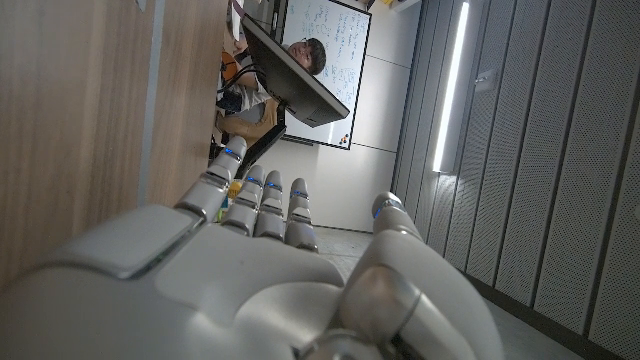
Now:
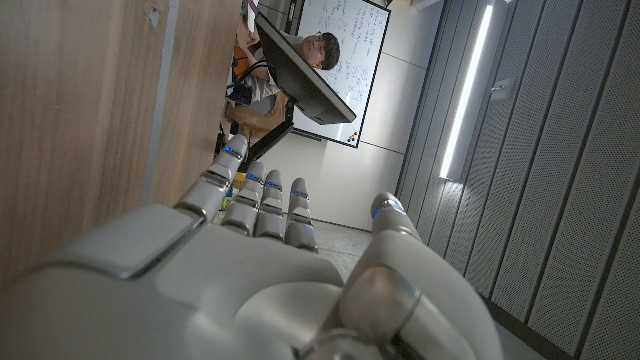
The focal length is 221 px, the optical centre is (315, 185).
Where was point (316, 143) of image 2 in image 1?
[308, 148]
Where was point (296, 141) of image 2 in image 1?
[288, 147]
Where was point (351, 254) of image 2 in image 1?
[352, 256]
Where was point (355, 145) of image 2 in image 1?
[347, 147]
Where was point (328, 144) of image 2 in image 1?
[320, 148]
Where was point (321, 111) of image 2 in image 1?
[313, 111]
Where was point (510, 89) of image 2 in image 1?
[493, 80]
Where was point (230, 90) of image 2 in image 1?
[220, 95]
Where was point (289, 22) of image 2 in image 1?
[273, 31]
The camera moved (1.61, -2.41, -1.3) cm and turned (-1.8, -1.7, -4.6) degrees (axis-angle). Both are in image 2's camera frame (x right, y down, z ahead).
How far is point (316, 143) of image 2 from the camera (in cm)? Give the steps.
Same point in image 1: (308, 148)
Lens distortion: small
With the camera's turn undone = (308, 148) rotated by (1.8, 1.7, 4.6) degrees = (318, 141)
Parallax in x = 318 - 316 = 2 px, too small to triangulate
Depth by eye ~ 227.6 cm
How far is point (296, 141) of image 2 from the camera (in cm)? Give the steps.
Same point in image 1: (288, 147)
Lens distortion: small
With the camera's turn undone = (288, 147) rotated by (1.8, 1.7, 4.6) degrees = (298, 138)
Parallax in y = 138 - 141 = -3 px, too small to triangulate
Depth by eye ~ 224.3 cm
